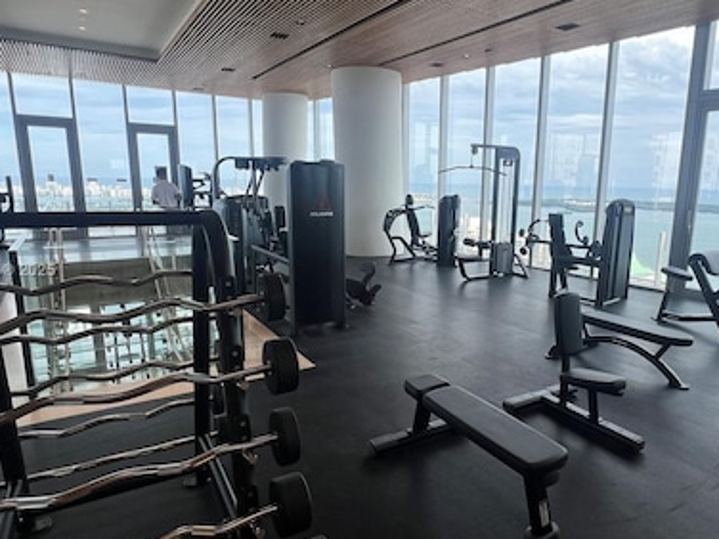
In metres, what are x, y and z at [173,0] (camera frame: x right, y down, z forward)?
(-2.42, -3.60, 7.09)

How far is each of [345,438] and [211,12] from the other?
5.90 meters

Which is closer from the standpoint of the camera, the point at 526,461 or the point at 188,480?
the point at 526,461

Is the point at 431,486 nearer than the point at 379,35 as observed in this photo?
Yes

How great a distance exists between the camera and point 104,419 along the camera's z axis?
6.66 ft

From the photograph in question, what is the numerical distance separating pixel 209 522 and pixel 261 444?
3.33 ft

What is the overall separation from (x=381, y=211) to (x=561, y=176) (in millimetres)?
3323

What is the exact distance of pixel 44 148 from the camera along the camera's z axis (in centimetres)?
1177

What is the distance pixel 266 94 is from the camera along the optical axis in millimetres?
12369

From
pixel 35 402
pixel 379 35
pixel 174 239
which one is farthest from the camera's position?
pixel 174 239

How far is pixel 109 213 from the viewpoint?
5.64ft

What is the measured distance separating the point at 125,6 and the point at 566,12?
5907 millimetres

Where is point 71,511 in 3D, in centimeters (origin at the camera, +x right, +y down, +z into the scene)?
(-128, 110, 246)

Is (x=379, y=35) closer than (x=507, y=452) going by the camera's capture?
No

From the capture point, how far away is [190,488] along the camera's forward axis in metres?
2.57

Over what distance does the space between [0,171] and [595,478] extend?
12894mm

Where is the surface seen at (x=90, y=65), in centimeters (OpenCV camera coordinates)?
(-500, -388, 1030)

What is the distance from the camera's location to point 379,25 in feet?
21.6

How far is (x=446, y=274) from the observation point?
26.1ft

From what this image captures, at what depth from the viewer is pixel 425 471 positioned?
8.54 feet

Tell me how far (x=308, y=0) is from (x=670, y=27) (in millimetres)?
4407

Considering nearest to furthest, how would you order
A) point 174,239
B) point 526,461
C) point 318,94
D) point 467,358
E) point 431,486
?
point 526,461 < point 431,486 < point 467,358 < point 174,239 < point 318,94

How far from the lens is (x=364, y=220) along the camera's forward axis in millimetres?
9488
